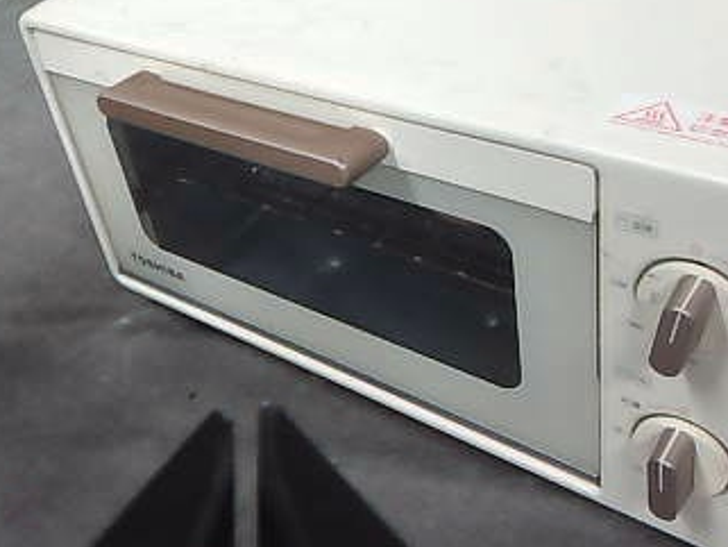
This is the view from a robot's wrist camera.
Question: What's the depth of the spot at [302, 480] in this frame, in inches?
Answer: approx. 4.1 in

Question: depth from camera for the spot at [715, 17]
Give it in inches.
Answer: approx. 15.1 in

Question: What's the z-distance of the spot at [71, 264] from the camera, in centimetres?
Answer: approx. 65.1 cm

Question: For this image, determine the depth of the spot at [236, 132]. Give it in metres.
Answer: approx. 0.398 m

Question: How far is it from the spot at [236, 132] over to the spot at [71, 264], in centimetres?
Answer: approx. 29.3 cm

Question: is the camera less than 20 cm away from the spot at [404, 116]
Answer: no

